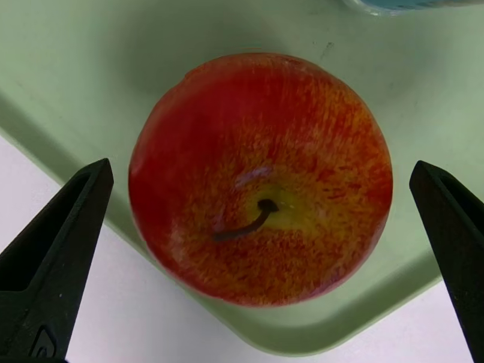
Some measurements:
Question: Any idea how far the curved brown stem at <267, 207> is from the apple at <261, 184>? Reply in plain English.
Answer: From the curved brown stem at <267, 207> to the apple at <261, 184> it is 0.8 centimeters.

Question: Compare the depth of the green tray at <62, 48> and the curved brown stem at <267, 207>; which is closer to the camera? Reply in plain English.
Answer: For the green tray at <62, 48> versus the curved brown stem at <267, 207>, closer to the camera is the curved brown stem.

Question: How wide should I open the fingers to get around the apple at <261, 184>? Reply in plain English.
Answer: The real-world width of the apple at <261, 184> is close to 7.1 centimeters.

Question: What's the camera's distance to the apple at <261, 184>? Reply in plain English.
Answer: Along the camera's viewing axis, the apple at <261, 184> is 9.9 centimeters out.

